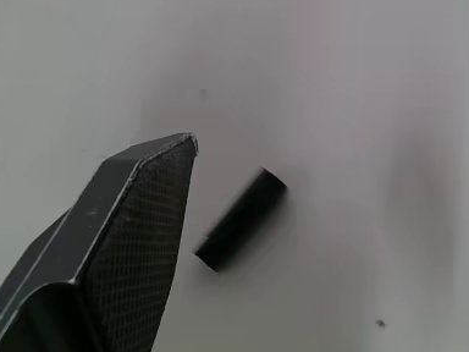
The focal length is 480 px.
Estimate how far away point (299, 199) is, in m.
0.145
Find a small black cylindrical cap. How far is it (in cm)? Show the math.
Pixel: (242, 220)
Opposite edges: (206, 265), (278, 177)
Size in the image = √((278 - 206)² + (265 - 177)²) = 114 px
Real size ≈ 3.3 cm
Distance from the camera = focal length · real size / size in the image = 480 · 3.3 / 114 = 13.9 cm
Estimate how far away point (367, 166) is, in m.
0.151
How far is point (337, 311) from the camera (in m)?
0.129
